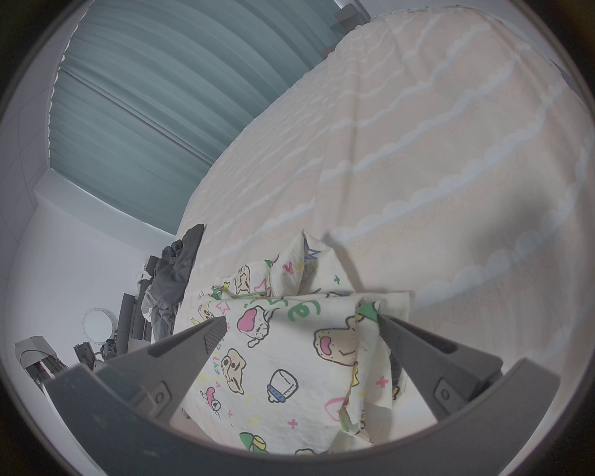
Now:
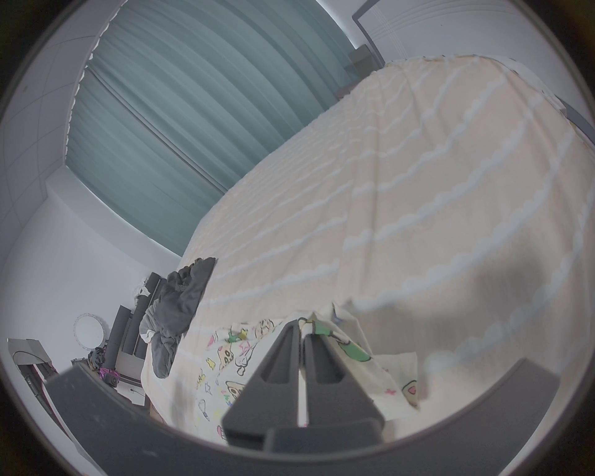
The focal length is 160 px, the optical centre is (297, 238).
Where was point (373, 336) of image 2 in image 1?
[353, 269]
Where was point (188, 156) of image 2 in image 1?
[172, 132]
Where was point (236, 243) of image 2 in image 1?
[222, 206]
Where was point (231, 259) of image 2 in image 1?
[217, 222]
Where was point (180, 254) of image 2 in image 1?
[175, 232]
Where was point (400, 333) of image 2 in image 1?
[384, 263]
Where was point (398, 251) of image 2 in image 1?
[378, 178]
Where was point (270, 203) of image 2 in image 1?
[253, 161]
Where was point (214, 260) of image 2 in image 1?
[202, 227]
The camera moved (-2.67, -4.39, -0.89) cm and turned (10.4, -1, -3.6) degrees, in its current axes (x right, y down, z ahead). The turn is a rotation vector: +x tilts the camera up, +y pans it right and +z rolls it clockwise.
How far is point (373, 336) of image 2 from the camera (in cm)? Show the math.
Same point in image 1: (353, 269)
Lens distortion: too large to triangulate
Depth by eye ≈ 13.6 cm
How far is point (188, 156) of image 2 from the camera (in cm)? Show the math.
Same point in image 1: (172, 132)
Lens distortion: too large to triangulate
Depth by eye ≈ 128.8 cm
